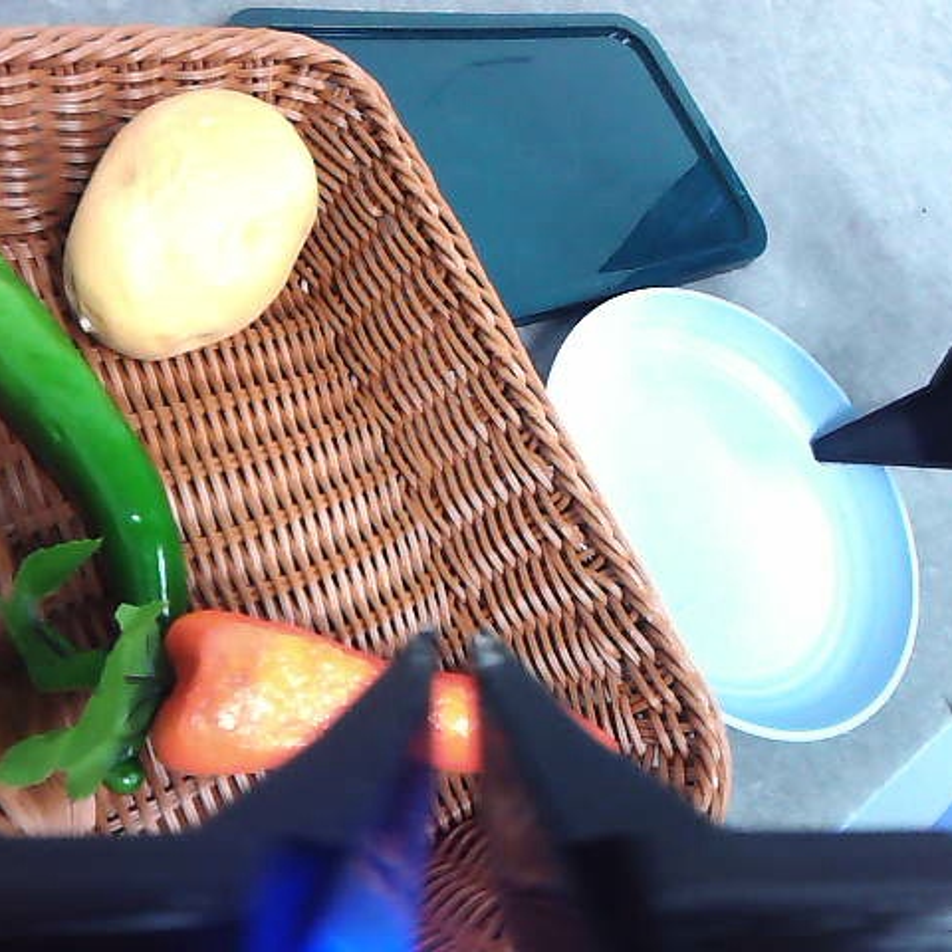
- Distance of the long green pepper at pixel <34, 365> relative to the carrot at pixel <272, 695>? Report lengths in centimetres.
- 11.2 centimetres
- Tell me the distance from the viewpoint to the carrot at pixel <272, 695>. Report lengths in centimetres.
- 21.7 centimetres
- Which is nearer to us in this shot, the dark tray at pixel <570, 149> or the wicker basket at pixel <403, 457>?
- the wicker basket
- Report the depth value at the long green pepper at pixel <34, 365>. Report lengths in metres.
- 0.245 metres
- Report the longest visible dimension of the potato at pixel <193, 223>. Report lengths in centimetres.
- 8.9 centimetres
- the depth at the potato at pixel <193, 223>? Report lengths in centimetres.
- 25.3 centimetres
